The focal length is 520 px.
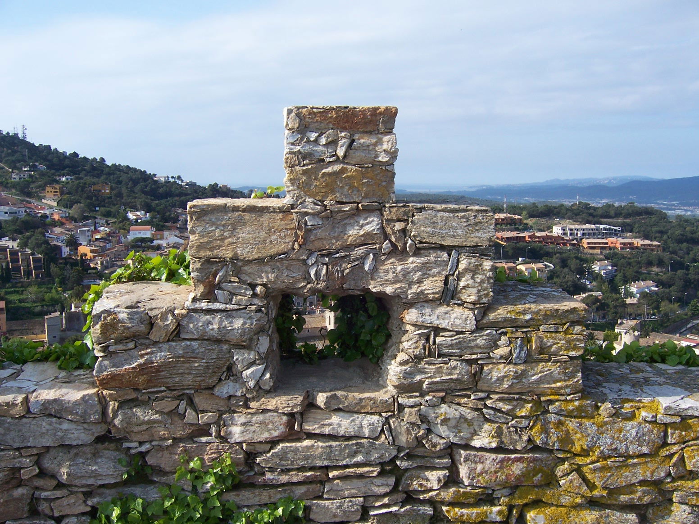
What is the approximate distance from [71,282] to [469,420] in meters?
17.4

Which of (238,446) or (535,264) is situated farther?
(535,264)

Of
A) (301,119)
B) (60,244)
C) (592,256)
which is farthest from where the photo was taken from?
(592,256)

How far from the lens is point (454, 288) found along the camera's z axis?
3.43 metres

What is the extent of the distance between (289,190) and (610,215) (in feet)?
118

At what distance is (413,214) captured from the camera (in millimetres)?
3324

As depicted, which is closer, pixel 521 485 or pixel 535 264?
pixel 521 485

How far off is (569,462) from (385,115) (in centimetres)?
265

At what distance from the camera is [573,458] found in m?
3.55

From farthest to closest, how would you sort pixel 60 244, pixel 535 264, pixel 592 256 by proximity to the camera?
pixel 592 256 → pixel 60 244 → pixel 535 264

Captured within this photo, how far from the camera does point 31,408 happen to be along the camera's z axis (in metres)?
3.38

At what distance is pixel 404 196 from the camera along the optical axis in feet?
15.0

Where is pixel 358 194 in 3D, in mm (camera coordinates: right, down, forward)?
(56, -429, 3295)

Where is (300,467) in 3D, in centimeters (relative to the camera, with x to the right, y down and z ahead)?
(-33, 139, 350)

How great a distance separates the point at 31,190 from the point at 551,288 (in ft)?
116

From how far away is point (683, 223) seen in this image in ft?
116

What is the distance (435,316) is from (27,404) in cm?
275

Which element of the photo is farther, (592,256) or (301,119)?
(592,256)

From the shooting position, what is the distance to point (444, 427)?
11.5 ft

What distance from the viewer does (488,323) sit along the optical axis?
11.3ft

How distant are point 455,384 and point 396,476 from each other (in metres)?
0.78

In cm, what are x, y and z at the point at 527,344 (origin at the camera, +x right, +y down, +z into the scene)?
(120, 55, 348)

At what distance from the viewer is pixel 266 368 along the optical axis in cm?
344
